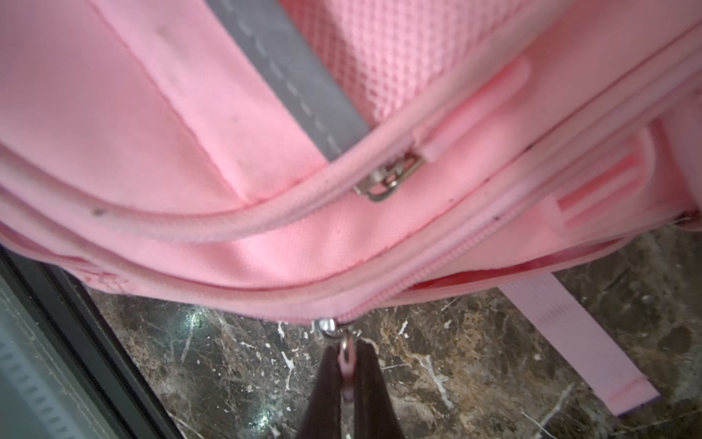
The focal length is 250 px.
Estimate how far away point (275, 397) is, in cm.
18.8
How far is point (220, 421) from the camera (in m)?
0.203
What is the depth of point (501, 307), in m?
0.148
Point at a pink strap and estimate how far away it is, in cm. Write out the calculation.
Position in the image: (539, 296)
Edge pixels: (563, 355), (598, 324)
Size in the image = sqrt((598 - 563)^2 + (355 - 324)^2) = 47 px
Real size: about 2.6 cm
Depth = focal length * real size / size in the image = 250 * 2.6 / 47 = 13.8 cm
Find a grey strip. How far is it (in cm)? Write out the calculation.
Position in the image: (257, 22)
Edge pixels: (267, 82), (311, 50)
Size in the image = sqrt((311 - 267)^2 + (82 - 50)^2) = 54 px
Real size: about 1.0 cm
Depth = focal length * real size / size in the image = 250 * 1.0 / 54 = 4.6 cm
